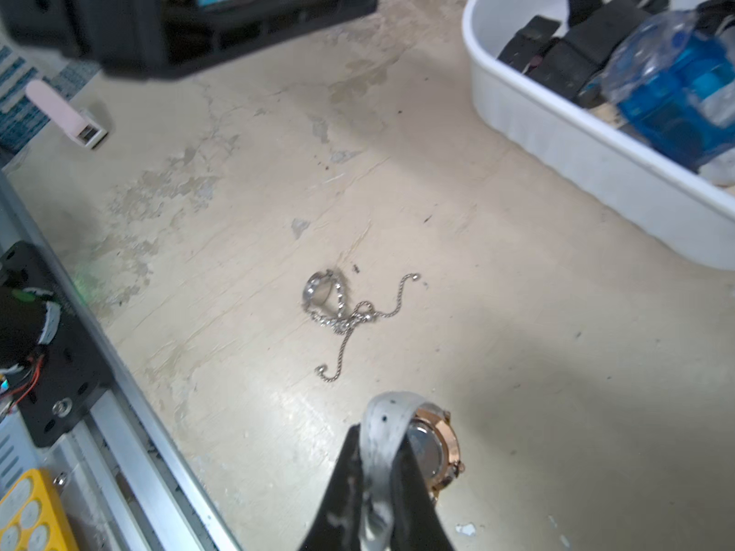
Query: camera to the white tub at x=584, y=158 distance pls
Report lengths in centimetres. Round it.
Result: around 19 centimetres
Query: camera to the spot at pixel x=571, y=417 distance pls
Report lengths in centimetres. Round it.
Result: around 18 centimetres
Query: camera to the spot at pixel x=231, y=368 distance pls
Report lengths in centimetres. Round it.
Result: around 24 centimetres
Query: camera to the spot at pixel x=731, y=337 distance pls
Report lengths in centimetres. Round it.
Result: around 18 centimetres
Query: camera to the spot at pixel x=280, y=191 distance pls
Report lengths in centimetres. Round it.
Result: around 28 centimetres
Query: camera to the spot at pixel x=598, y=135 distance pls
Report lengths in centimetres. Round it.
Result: around 16 centimetres
